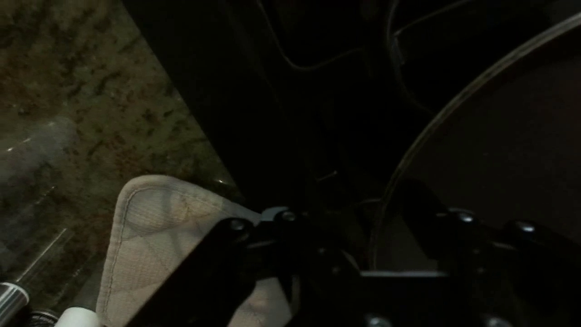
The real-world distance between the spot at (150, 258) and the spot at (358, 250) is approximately 17.0 cm.
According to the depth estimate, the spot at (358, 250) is 24.4 cm from the camera.
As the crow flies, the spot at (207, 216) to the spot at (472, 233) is 19.1 cm.
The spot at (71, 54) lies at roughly 21.2 cm from the camera.
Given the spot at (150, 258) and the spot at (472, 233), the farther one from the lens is the spot at (150, 258).
